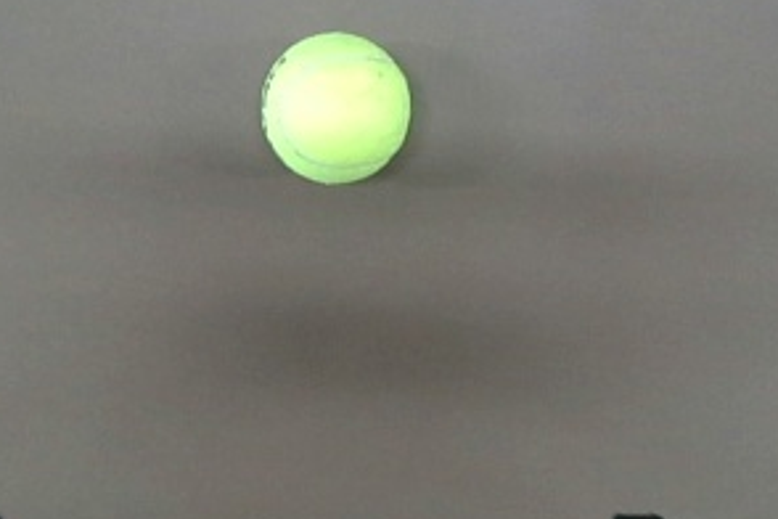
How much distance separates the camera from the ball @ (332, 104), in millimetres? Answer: 437mm
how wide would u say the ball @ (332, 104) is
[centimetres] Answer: 6.6cm
